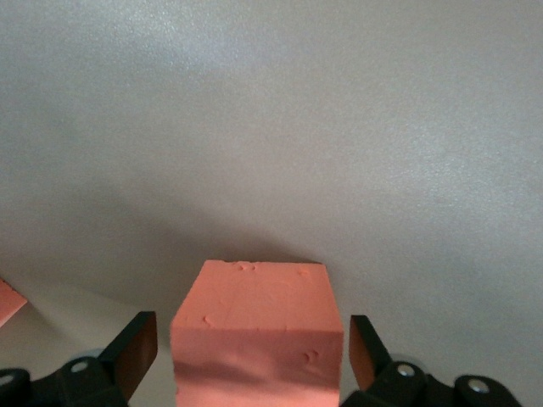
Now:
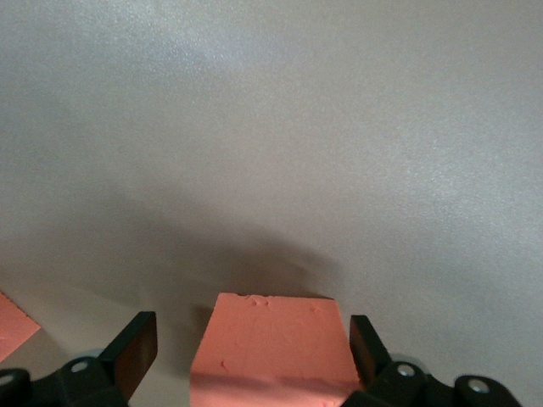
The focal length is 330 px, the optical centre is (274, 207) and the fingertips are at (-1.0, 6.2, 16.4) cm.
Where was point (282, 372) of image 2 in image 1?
[265, 325]
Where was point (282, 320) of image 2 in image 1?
[268, 282]
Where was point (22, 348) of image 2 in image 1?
[10, 323]
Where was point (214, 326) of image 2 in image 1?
[198, 287]
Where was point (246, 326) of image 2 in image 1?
[231, 287]
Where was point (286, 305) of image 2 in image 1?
[273, 269]
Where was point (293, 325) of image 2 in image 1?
[280, 286]
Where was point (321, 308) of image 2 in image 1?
[308, 271]
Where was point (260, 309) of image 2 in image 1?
[247, 273]
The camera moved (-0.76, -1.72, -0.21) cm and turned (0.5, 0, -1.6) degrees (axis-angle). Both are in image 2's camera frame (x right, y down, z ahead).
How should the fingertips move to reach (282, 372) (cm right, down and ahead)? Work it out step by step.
Match in image 1: (265, 325)
Lens distortion: small
With the camera's turn undone = (265, 325) rotated by (-0.5, 0, 1.6) degrees = (262, 328)
Shift in y = 328 - 372 = -44 px
Pixels from centre = 328 - 207 = 121 px
Depth = (focal length · move down - pixels from centre · move ahead) / shift = (330 · (-1.72) - 121 · (-0.21)) / (-44) = (-567.6 - (-25.41)) / (-44) = -542.19 / (-44) = 12.3 cm
Right of the camera = (x - centre x) · depth / focal length = (282 - 274) · 12.3 / 330 = 0.3 cm
Down from the camera = (y - centre y) · depth / focal length = (372 - 207) · 12.3 / 330 = 6.2 cm
Offset = (right, down, depth) - fingertips = (0.3, 6.2, 12.3) - (-1.0, 6.2, 16.4) = (1.3, 0.0, -4.1) cm
Between the fingers? maybe
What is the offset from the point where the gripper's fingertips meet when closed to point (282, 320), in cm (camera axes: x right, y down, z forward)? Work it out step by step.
Match in image 1: (268, 282)
Lens distortion: small
With the camera's turn undone = (268, 282) rotated by (-0.5, 0, 1.6) degrees = (266, 285)
Shift in y = 285 - 320 = -35 px
Pixels from centre = 285 - 207 = 78 px
Depth = (focal length · move down - pixels from centre · move ahead) / shift = (330 · (-1.72) - 78 · (-0.21)) / (-35) = (-567.6 - (-16.38)) / (-35) = -551.22 / (-35) = 15.7 cm
Right of the camera = (x - centre x) · depth / focal length = (282 - 274) · 15.7 / 330 = 0.4 cm
Down from the camera = (y - centre y) · depth / focal length = (320 - 207) · 15.7 / 330 = 5.4 cm
Offset = (right, down, depth) - fingertips = (0.4, 5.4, 15.7) - (-1.0, 6.2, 16.4) = (1.4, -0.8, -0.7) cm
Between the fingers? yes
